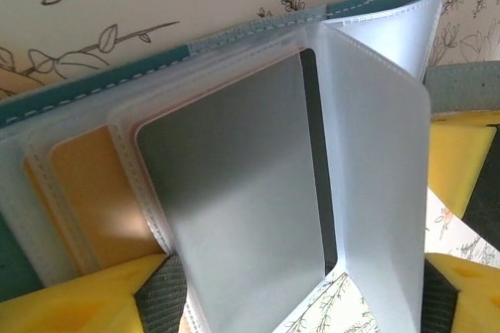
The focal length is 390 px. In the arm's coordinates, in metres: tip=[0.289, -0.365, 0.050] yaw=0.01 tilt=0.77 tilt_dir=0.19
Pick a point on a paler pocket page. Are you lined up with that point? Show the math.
Paler pocket page: at (256, 151)
Going straight down, the gripper lands at: (243, 235)
Error right in the picture: about 0.005 m
Error up in the picture: about 0.024 m
Picture right, in the arm's axes = (cos(yaw), sin(yaw)) = (cos(0.01), sin(0.01)) = (1.000, 0.010)
Picture up, in the arm's axes = (-sin(yaw), cos(yaw)) = (-0.010, 1.000)
Move = error right * picture right + error up * picture up = 0.005 * (1.000, 0.010) + 0.024 * (-0.010, 1.000) = (0.005, 0.024) m
Target = tip + move = (0.289, -0.365) + (0.005, 0.024) = (0.294, -0.341) m
Length of the move = sqrt(0.005^2 + 0.024^2) = 0.025 m
Lined up (within 0.02 m)? 0.025 >= 0.02, so no
